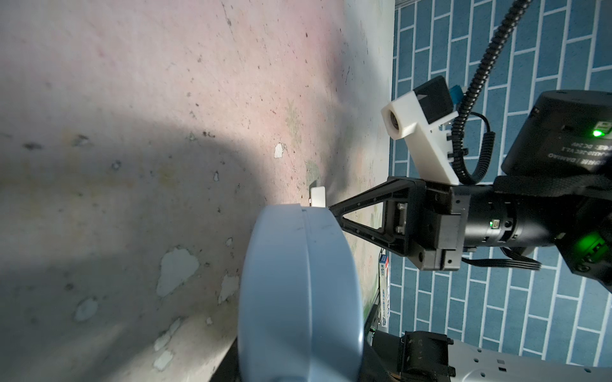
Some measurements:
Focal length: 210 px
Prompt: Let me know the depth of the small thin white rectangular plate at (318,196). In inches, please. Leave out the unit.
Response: 8.4

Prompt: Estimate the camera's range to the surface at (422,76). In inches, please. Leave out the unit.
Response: 23.0

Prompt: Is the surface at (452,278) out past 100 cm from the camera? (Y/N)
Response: N

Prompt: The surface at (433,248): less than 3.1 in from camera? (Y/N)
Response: N

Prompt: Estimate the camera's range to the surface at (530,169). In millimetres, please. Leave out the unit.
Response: 168

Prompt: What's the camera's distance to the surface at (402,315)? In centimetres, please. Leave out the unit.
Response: 72.0

